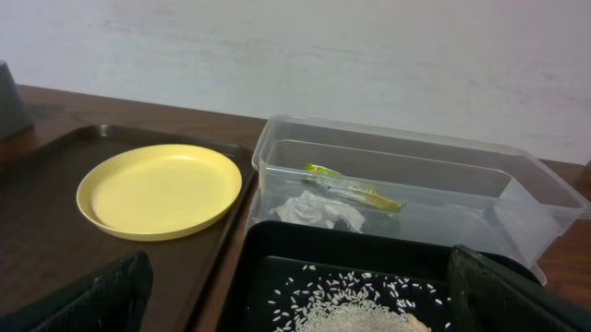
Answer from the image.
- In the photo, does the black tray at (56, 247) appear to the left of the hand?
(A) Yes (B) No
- (A) Yes
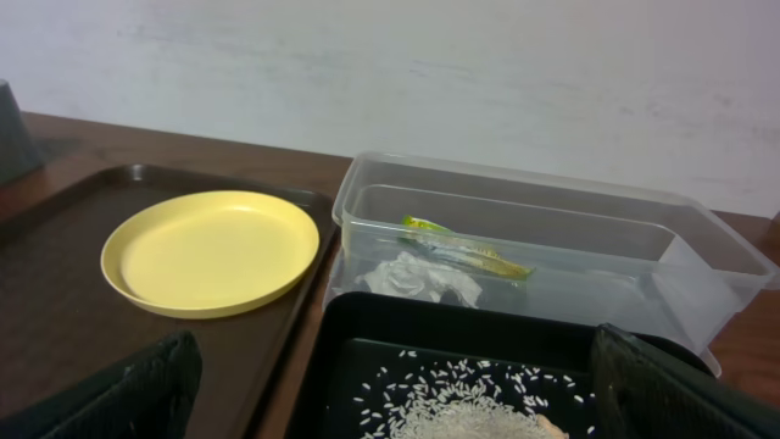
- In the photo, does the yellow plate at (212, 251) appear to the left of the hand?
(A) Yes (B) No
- (A) Yes
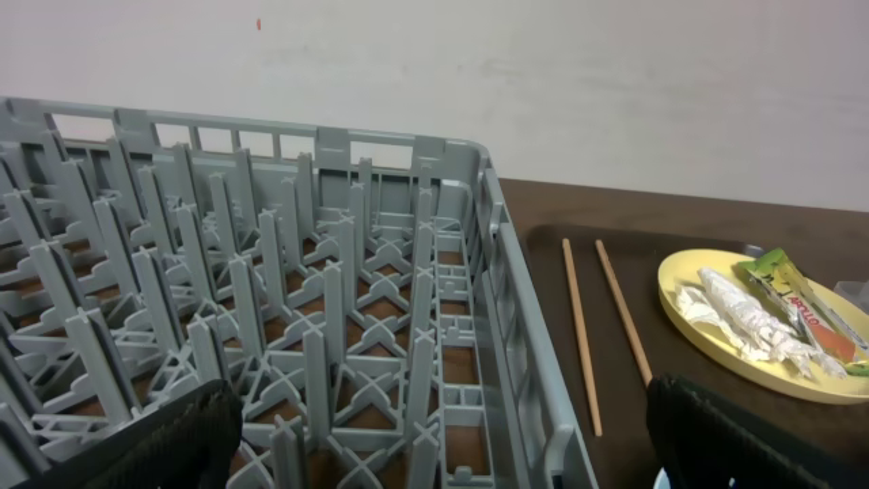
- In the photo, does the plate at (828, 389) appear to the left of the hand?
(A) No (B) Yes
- (A) No
